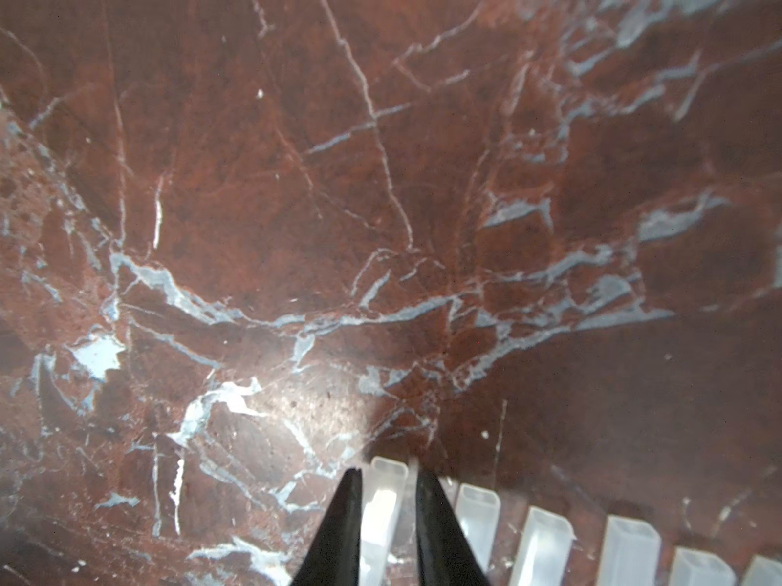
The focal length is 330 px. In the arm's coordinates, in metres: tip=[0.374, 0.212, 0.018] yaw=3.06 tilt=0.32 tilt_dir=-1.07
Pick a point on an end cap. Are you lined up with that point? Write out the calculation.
End cap: pixel (382, 502)
Where the gripper would land: (391, 465)
Offset right in the picture ~ -0.002 m
Offset up in the picture ~ -0.011 m
Picture right, in the arm's axes = (cos(yaw), sin(yaw)) = (cos(3.06), sin(3.06)) = (-0.997, 0.082)
Picture up, in the arm's axes = (-sin(yaw), cos(yaw)) = (-0.082, -0.997)
Move = offset right * picture right + offset up * picture up = -0.002 * (-0.997, 0.082) + (-0.011) * (-0.082, -0.997) = (0.003, 0.011) m
Goal = tip + move = (0.374, 0.212) + (0.003, 0.011) = (0.377, 0.223) m
Length of the move = sqrt(0.003**2 + 0.011**2) = 0.011 m
Lined up (within 0.02 m)? 0.011 < 0.02, so yes
